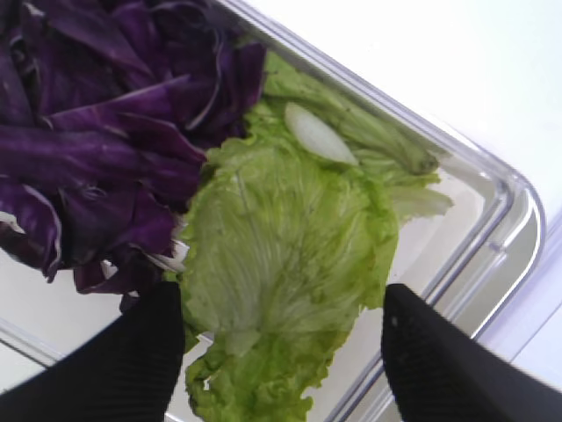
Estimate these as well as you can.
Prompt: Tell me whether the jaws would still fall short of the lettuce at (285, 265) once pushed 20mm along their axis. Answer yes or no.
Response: yes

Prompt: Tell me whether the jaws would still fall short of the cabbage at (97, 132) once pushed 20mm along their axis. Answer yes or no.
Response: yes

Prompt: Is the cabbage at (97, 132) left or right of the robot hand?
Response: left

